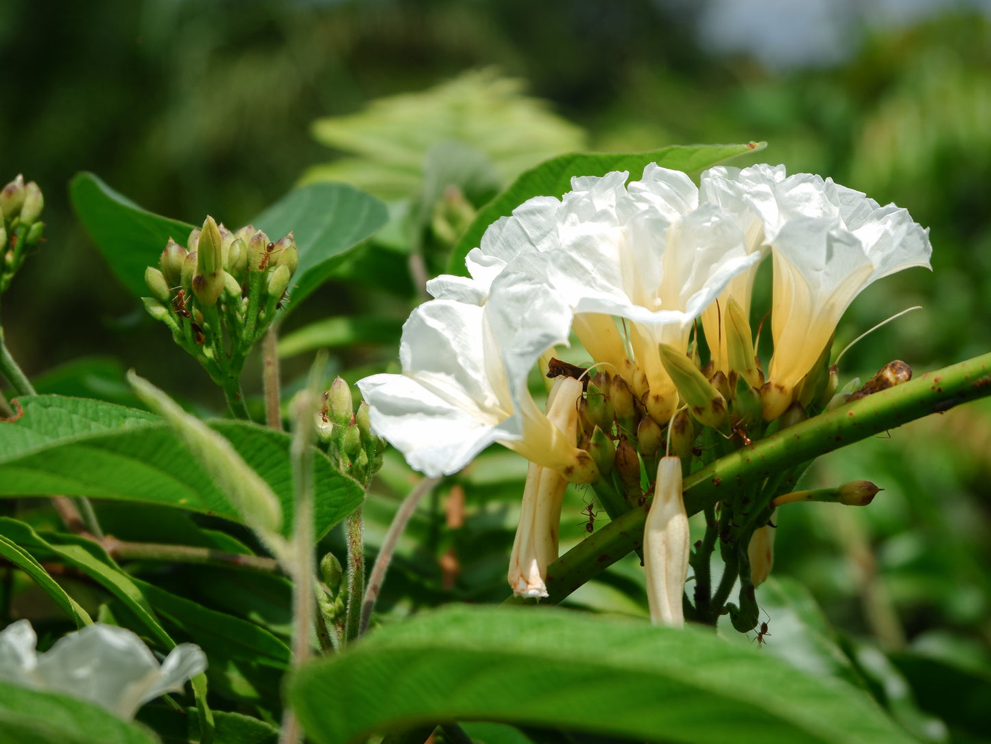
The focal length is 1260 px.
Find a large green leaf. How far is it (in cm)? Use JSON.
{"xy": [295, 211], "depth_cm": 38.9}
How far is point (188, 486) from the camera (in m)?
0.246
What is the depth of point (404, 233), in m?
0.458
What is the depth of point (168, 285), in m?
0.299
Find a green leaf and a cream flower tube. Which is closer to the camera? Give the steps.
Green leaf: pixel (588, 166), depth ≈ 31.5 cm
Cream flower tube: pixel (826, 269), depth ≈ 26.3 cm
Comparison: 26.3 < 31.5
Closer to the camera: cream flower tube
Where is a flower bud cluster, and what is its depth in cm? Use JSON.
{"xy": [221, 292], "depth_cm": 29.1}
